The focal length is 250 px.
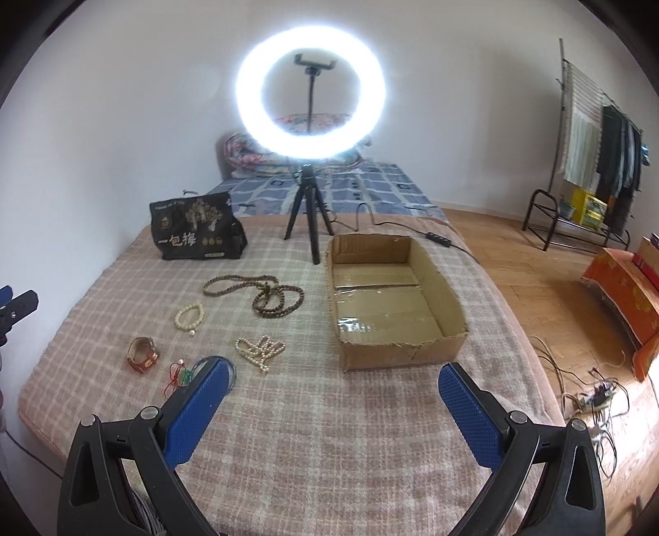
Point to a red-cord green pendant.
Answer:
[181,375]

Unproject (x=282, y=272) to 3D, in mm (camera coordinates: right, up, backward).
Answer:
(-95, 28, -491)

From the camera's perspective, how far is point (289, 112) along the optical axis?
1.373 m

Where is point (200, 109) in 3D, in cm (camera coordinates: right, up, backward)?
(-60.5, 82.1, -84.5)

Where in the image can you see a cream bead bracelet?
[189,316]

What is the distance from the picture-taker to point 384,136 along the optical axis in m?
1.504

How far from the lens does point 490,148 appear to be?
4.702ft

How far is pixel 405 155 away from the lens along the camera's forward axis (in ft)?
5.171

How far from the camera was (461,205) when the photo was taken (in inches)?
69.31

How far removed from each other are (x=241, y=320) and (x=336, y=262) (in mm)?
217

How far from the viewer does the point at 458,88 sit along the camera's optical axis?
1195 mm

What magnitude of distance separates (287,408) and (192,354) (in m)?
0.169

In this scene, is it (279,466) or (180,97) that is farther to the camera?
(180,97)

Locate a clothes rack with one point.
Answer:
(593, 165)

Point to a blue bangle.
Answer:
[232,370]

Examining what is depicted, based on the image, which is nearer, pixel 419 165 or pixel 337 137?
pixel 337 137

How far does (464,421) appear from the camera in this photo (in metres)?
0.077

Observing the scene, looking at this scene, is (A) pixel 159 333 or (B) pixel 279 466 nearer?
(B) pixel 279 466

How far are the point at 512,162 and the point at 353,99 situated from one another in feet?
4.338

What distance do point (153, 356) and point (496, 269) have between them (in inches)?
55.47

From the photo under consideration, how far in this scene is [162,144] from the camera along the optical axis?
2.186ft

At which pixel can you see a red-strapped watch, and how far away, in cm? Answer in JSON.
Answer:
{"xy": [143, 354], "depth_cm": 31.6}

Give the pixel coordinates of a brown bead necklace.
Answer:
(266, 290)
